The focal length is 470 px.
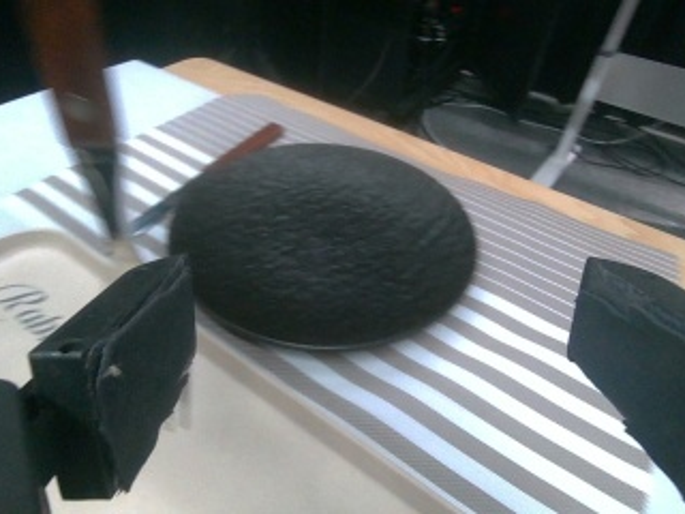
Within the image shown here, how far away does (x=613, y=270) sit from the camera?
81 millimetres

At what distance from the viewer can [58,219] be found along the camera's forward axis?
337mm

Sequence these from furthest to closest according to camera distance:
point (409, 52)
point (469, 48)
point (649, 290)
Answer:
point (469, 48) > point (409, 52) > point (649, 290)

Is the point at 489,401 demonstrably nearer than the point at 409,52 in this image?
Yes

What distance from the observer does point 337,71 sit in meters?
1.539

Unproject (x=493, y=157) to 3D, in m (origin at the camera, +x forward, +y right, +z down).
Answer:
(1.659, 0.535, -0.354)

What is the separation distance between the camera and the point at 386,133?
1.664 ft

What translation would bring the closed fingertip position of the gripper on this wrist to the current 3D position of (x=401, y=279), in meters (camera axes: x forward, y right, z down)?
(0.188, 0.031, 0.008)

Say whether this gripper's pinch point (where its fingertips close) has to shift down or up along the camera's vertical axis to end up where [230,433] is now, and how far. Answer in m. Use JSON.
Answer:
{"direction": "down", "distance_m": 0.081}

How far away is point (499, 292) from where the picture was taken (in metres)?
0.318

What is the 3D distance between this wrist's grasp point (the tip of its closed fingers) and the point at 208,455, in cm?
15.7

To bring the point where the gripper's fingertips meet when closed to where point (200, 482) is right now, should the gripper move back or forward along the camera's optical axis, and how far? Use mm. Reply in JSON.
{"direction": "forward", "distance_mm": 100}

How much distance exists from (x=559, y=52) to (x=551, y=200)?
5.558 feet

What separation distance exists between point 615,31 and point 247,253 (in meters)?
1.472

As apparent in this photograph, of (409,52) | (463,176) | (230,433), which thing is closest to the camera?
(230,433)

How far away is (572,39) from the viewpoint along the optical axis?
5.785 feet

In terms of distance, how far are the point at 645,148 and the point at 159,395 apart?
2.100 meters

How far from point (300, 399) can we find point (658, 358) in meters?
0.188

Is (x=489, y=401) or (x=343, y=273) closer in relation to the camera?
(x=489, y=401)

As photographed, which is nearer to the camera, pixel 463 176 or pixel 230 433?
pixel 230 433

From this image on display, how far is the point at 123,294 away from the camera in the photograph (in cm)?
7.6

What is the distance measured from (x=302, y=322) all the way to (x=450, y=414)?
0.309ft

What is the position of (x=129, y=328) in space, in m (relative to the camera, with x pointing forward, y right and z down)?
(0.068, -0.031, 0.011)

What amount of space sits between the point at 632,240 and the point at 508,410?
22.5 centimetres

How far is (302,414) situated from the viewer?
23.2 cm

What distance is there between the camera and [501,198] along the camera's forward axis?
0.411m

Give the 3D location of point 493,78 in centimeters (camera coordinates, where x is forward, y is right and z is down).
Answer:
(174.6, 56.4, -67.0)
